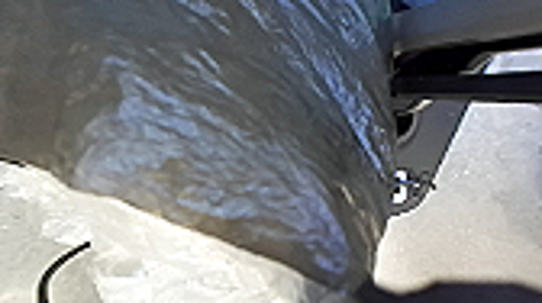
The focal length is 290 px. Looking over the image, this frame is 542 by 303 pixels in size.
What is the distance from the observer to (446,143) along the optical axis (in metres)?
0.520

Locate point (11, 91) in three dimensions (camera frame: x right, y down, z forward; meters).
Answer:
(-0.104, -0.024, 0.117)

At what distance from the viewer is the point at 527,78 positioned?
17.5cm

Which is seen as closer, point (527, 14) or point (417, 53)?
point (527, 14)

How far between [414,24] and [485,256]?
1.350m

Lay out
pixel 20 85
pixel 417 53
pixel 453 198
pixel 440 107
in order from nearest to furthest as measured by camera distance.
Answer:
pixel 20 85
pixel 417 53
pixel 440 107
pixel 453 198

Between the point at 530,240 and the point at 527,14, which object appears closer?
the point at 527,14

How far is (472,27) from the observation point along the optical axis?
19.3 centimetres

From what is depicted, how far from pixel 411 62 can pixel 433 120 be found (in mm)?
290

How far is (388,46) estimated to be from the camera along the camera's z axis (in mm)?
224

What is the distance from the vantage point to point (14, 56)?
0.399 ft

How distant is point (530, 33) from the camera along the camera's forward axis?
0.579 feet

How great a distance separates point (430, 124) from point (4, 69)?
544 millimetres

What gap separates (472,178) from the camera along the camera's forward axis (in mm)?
1112

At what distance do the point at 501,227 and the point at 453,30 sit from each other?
1.351 meters

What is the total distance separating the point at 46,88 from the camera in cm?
11.0

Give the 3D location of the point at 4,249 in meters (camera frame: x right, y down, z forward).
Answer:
(-0.579, 0.214, 0.635)

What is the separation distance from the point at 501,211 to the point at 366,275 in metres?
1.398

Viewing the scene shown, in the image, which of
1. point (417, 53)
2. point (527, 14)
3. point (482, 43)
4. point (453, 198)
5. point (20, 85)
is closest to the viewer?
point (20, 85)

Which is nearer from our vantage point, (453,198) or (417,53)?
(417,53)

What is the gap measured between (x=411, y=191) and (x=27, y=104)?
0.522 m

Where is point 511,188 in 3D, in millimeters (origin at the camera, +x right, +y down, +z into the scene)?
(973, 150, 1181)

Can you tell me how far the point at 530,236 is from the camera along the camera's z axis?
4.155ft
